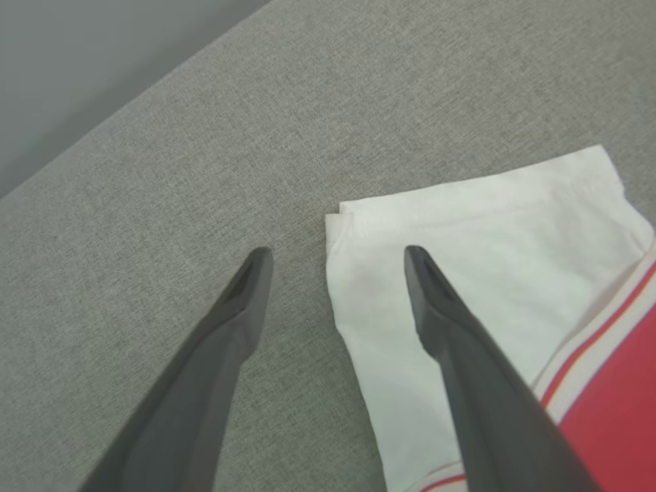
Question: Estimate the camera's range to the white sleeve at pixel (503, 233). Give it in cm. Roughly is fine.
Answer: Depth: 15 centimetres.

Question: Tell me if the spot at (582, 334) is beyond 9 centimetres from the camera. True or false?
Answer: True

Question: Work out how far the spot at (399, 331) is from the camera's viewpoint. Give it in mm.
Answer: Maybe 143 millimetres.

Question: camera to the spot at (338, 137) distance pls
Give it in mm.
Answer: 158 millimetres, roughly.

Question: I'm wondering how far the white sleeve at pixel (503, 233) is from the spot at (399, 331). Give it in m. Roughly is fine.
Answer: The distance is about 0.06 metres.

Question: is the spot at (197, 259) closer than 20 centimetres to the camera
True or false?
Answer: True

